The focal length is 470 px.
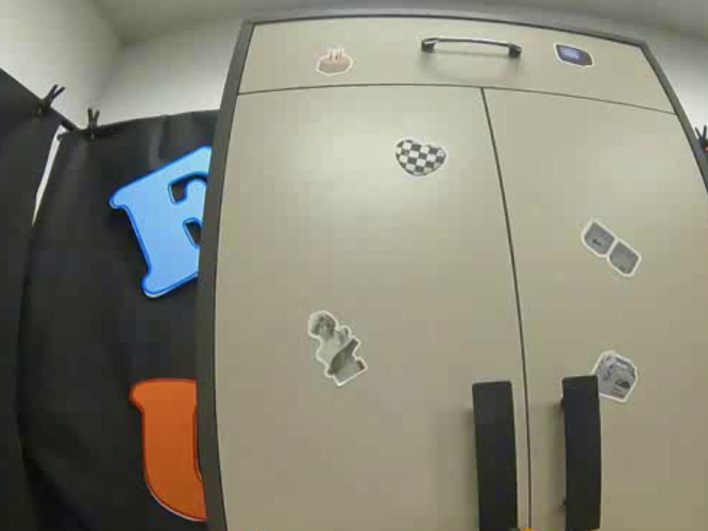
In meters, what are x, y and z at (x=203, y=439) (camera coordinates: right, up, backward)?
(-0.117, -0.143, -0.313)

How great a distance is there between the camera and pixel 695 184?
37.9cm

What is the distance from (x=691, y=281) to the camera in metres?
0.341

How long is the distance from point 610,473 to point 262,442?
27.5 cm

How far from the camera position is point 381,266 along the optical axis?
353 millimetres

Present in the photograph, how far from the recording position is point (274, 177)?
15.19 inches

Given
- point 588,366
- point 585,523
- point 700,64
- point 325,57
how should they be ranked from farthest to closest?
point 700,64 > point 325,57 > point 588,366 > point 585,523

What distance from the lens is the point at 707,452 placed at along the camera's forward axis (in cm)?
28.7

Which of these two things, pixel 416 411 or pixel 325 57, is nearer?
pixel 416 411

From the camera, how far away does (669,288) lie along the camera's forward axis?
1.113ft

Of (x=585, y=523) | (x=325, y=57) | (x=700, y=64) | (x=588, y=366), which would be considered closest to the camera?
(x=585, y=523)

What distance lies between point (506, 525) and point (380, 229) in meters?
0.272

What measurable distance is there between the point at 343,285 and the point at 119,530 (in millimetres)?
627

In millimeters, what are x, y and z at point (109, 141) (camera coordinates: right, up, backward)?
(-512, 315, -848)

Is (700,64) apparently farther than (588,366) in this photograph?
Yes

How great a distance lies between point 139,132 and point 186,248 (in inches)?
13.54

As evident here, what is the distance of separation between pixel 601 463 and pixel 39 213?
3.193 feet

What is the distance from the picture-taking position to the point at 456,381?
321 millimetres

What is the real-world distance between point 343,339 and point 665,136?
412mm

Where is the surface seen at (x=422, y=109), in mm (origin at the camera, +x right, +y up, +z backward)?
(59, 168, -409)

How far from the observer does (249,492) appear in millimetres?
298

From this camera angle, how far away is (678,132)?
40.4 centimetres
